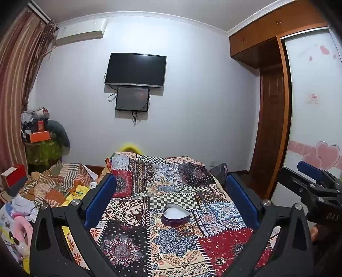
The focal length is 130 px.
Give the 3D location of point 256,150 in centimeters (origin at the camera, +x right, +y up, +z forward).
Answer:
(148.8, -22.9, 195.2)

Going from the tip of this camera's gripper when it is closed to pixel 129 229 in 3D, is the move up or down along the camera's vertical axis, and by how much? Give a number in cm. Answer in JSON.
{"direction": "down", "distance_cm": 25.4}

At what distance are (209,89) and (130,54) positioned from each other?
1170mm

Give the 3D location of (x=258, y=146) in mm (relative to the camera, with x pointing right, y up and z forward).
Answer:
(1506, -166, 1906)

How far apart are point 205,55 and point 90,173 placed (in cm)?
203.8

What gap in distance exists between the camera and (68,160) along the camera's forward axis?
1.430 metres

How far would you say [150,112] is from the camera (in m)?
1.603

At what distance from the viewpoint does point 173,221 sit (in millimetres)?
362

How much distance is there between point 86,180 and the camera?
0.867 meters

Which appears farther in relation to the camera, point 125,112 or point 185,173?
point 125,112

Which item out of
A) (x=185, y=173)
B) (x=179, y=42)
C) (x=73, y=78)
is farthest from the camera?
(x=179, y=42)

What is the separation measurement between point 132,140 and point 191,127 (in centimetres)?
80.0

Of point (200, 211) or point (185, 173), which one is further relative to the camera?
point (185, 173)

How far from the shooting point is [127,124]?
5.133 ft

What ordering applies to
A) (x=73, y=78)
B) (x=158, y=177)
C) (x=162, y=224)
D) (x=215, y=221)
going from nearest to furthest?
1. (x=162, y=224)
2. (x=215, y=221)
3. (x=158, y=177)
4. (x=73, y=78)

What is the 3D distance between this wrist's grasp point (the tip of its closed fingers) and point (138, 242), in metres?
0.322

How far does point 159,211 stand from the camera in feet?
1.460

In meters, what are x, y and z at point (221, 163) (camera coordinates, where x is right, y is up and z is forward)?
(0.751, -0.395, 1.848)

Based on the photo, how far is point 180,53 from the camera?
153.7 cm

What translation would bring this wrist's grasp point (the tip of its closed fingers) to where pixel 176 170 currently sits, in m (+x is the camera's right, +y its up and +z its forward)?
(0.041, -0.216, 0.850)

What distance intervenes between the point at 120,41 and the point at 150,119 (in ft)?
3.888

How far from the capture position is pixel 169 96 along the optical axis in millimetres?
1620

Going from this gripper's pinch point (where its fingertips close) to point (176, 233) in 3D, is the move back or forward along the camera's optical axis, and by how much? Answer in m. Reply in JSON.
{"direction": "forward", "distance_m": 0.198}

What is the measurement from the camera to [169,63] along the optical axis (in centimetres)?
153.8

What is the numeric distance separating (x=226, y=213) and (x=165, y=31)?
6.886ft

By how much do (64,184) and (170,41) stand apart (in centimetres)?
203.6

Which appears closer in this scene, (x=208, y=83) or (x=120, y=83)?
(x=120, y=83)
